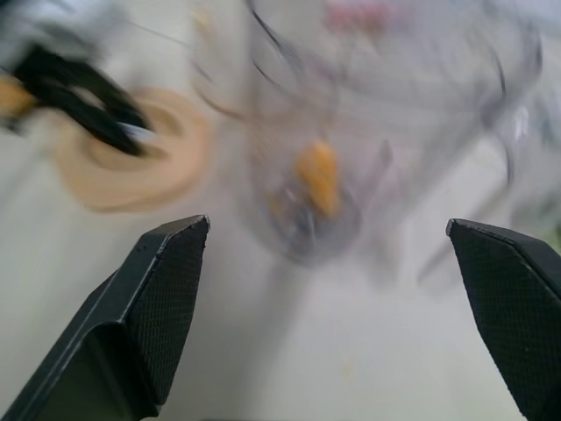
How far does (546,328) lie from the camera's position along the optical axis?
6.3 cm

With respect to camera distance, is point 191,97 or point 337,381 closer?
point 337,381

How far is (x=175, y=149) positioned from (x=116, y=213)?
0.07 m

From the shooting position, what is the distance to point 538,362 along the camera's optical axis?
64 mm

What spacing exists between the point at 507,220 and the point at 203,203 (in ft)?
0.88

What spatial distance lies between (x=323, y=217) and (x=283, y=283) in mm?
72

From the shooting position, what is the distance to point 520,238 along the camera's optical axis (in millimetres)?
77

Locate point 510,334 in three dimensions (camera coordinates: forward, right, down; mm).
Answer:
(72, 49, 26)

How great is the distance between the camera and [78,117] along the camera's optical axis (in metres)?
0.29

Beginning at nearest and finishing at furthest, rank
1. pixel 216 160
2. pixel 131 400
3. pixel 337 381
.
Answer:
pixel 131 400, pixel 337 381, pixel 216 160

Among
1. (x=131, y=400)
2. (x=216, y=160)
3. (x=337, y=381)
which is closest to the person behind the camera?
(x=131, y=400)

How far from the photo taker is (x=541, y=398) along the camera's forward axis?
64mm

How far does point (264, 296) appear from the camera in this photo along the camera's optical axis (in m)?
0.26

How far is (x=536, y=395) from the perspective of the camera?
0.212 feet

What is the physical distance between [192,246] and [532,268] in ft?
0.25

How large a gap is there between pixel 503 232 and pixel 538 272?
0.057 feet

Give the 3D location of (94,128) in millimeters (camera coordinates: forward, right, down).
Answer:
(293, -155, -70)

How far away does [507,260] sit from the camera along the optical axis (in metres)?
0.07

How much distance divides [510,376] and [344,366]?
0.18 m

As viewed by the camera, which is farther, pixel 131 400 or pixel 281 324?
pixel 281 324

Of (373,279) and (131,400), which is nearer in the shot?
(131,400)

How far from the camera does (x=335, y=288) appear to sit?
27.0cm

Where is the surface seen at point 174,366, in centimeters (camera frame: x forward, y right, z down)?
(7.2, -2.1, 3.2)
